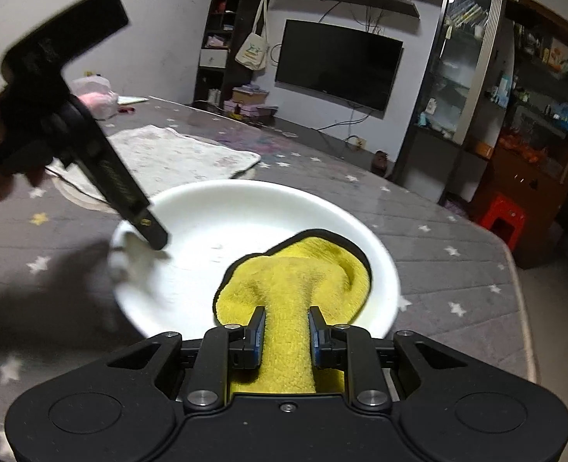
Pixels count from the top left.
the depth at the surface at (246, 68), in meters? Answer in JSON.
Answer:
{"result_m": 2.42}
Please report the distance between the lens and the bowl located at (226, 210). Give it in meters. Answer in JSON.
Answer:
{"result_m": 0.30}
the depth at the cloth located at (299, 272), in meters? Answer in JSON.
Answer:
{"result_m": 0.16}
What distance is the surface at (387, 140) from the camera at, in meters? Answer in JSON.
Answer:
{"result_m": 2.15}
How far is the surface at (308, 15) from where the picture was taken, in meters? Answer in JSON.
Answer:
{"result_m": 2.01}
